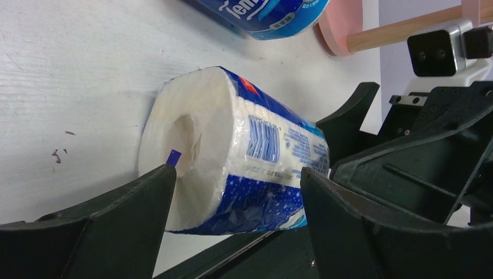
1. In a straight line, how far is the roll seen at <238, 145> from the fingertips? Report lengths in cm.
2.9
